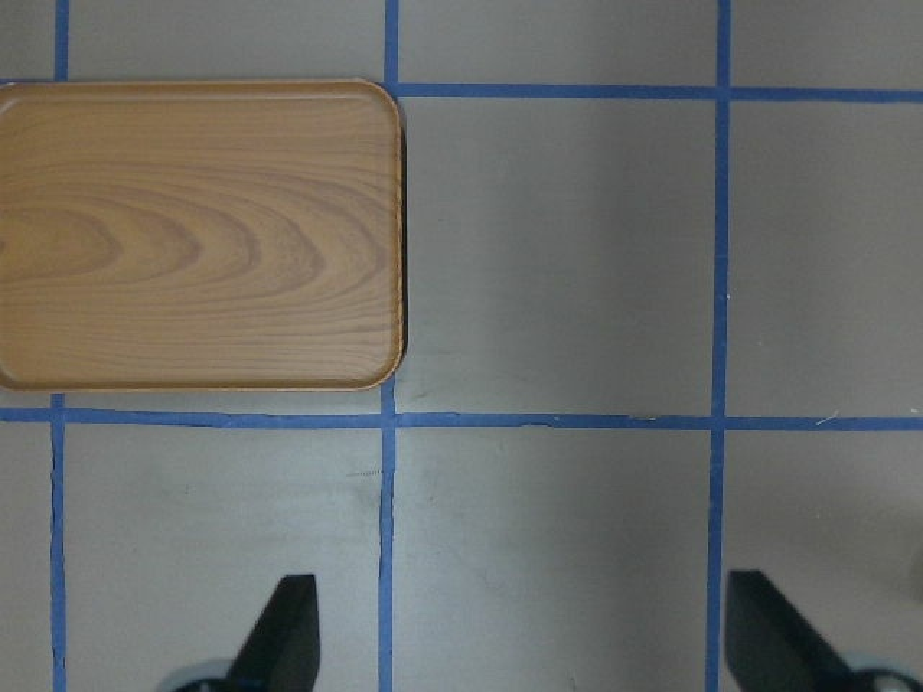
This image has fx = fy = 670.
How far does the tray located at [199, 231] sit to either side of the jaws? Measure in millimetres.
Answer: 207 millimetres left.
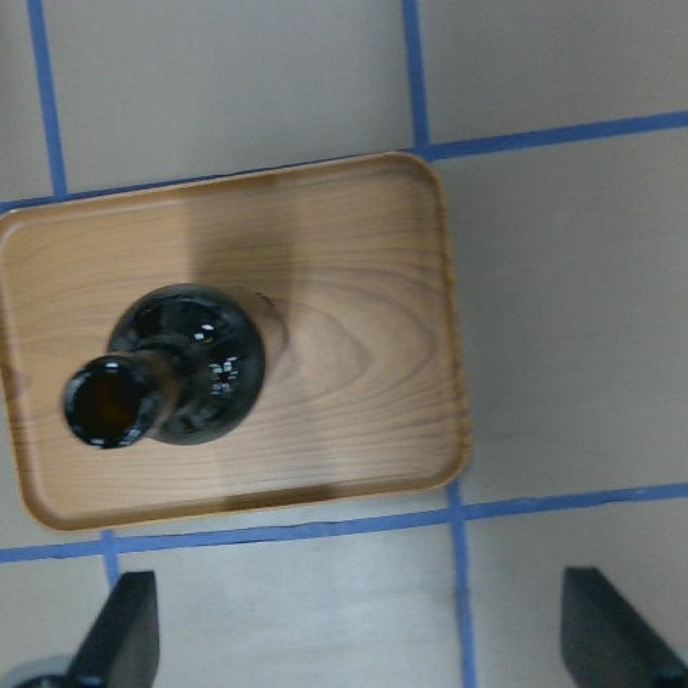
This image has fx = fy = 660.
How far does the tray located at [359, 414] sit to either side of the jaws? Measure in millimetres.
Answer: 25 millimetres right.
